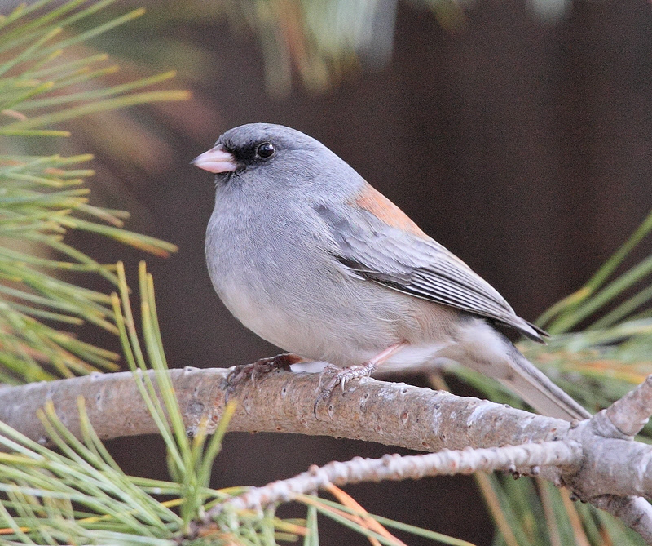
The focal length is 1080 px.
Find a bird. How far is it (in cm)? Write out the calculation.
Location: (349, 270)
Edge pixels: (192, 162), (587, 417)
Size in the image = √((587 − 192)² + (417 − 162)²) = 470 px
Real size ≈ 13.2 cm
Distance = focal length × real size ÷ size in the image = 1080 × 13.2 ÷ 470 = 30.3 cm
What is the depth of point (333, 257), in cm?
29.4
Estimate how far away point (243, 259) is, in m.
0.29
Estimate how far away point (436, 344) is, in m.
0.31
